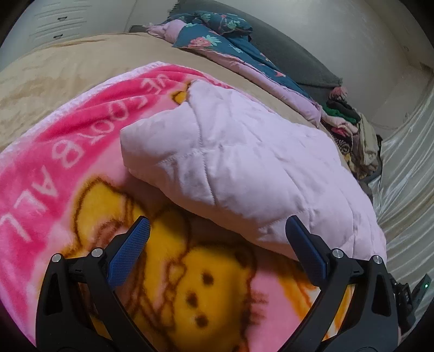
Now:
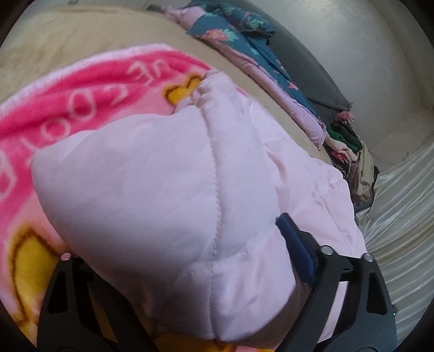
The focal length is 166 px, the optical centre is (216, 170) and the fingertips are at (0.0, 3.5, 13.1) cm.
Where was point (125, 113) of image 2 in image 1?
[149, 113]
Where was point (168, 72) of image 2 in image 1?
[170, 83]
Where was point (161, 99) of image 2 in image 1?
[171, 101]
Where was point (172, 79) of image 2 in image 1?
[174, 87]
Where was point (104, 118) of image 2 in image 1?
[135, 117]
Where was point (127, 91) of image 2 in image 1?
[147, 99]
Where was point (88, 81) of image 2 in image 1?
[114, 96]
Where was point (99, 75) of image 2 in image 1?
[121, 91]
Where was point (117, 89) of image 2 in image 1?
[140, 98]
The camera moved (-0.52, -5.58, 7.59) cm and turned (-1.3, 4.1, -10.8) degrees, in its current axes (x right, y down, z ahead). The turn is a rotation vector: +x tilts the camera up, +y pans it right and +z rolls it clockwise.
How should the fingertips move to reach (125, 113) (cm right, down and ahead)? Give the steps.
Same point in image 1: (149, 113)
Lens distortion: too large to triangulate
Depth by eye ≈ 15.8 cm
Right of the camera ≈ -10.1 cm
Down from the camera ≈ -6.4 cm
Offset = (right, down, depth) − fingertips = (-10.1, -6.4, 15.8) − (0.0, 3.5, 13.1) = (-10.1, -9.9, 2.7) cm
Between the fingers? no
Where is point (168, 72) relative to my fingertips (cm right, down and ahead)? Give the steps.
Same point in image 1: (170, 83)
Lens distortion: too large to triangulate
Depth by eye ≈ 24.9 cm
Right of the camera ≈ -8.6 cm
Down from the camera ≈ -17.5 cm
Offset = (right, down, depth) − fingertips = (-8.6, -17.5, 24.9) − (0.0, 3.5, 13.1) = (-8.6, -21.0, 11.8) cm
Between the fingers? no
